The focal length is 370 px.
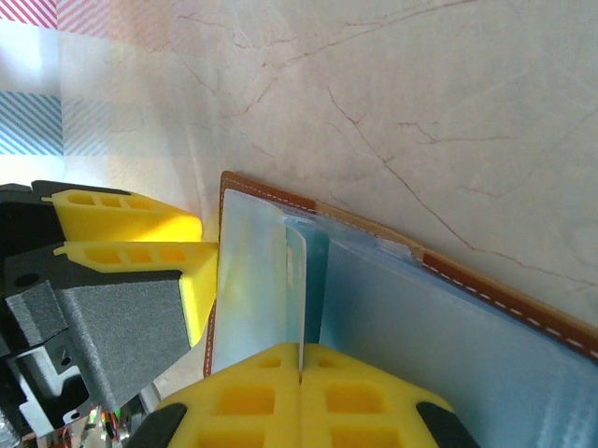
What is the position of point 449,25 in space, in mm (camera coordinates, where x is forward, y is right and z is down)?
(78, 33, -43)

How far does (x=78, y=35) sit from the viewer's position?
358 mm

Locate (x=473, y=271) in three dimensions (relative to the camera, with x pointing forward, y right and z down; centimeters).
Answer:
(7.9, 3.9, 1.0)

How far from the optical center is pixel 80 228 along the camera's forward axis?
0.491ft

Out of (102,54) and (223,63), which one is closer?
(223,63)

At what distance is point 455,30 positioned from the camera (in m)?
0.077

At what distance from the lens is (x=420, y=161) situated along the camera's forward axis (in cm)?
8.7

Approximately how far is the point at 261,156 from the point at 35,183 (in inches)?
3.85

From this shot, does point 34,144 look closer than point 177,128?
No

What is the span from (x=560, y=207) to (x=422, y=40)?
0.047 m

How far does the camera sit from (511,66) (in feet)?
0.229

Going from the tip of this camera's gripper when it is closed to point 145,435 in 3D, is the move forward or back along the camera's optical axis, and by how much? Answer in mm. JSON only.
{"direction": "back", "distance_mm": 38}

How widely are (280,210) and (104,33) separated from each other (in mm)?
267

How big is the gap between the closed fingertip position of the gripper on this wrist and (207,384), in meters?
0.030

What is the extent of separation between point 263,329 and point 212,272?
0.037 meters

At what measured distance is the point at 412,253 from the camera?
0.088 m

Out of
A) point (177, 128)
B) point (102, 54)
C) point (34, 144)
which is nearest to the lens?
point (177, 128)

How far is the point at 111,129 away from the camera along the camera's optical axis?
296 mm

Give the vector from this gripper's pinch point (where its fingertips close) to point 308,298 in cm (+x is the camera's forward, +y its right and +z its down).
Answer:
(0.9, 0.2, -1.5)

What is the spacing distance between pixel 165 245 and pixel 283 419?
9.8 centimetres

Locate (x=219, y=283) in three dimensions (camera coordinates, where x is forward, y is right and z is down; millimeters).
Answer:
(154, -32, 24)

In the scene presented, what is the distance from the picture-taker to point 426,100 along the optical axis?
0.275 feet

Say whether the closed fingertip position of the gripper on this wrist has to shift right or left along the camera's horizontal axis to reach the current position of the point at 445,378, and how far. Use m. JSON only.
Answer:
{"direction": "right", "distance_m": 0.030}

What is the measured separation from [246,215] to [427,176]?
0.070 metres

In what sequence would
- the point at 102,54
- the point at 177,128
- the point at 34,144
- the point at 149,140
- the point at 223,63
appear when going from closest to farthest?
the point at 223,63 < the point at 177,128 < the point at 149,140 < the point at 102,54 < the point at 34,144

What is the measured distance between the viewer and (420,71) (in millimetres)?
84
